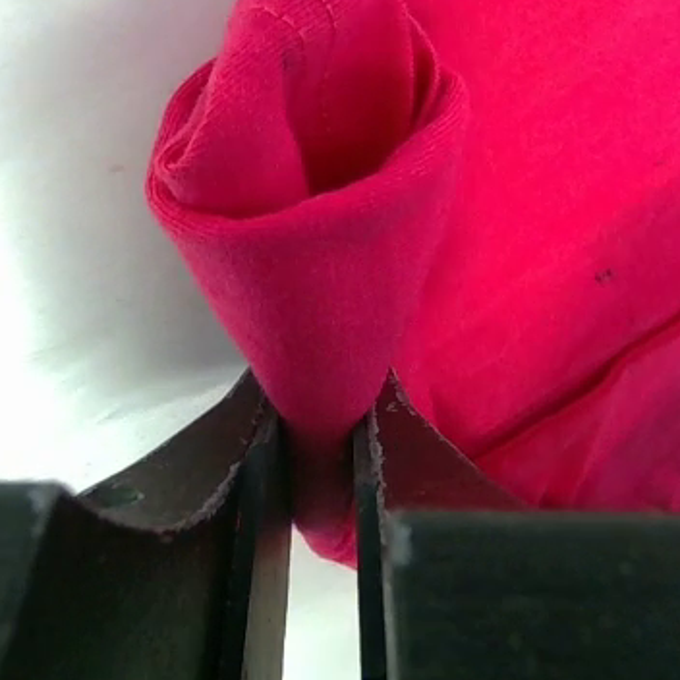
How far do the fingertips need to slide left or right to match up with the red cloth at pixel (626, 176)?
For the red cloth at pixel (626, 176): 6 centimeters to the right.
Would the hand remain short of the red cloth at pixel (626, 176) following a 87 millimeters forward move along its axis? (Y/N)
N.
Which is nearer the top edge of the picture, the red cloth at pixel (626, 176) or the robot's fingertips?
The red cloth at pixel (626, 176) is nearer the top of the picture than the robot's fingertips.
